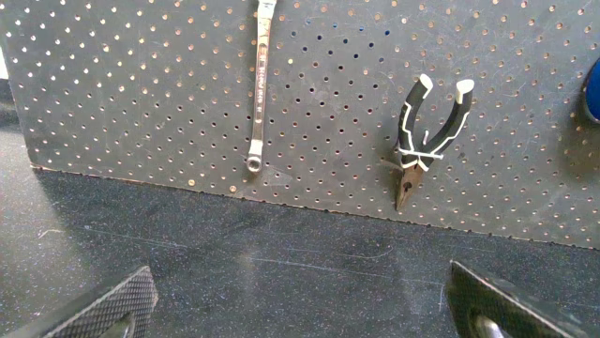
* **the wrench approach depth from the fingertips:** 245 millimetres.
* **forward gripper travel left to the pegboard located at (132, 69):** 255 millimetres.
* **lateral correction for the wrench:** Left.
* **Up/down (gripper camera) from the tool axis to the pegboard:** Up.
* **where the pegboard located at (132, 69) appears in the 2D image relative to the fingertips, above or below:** Above.
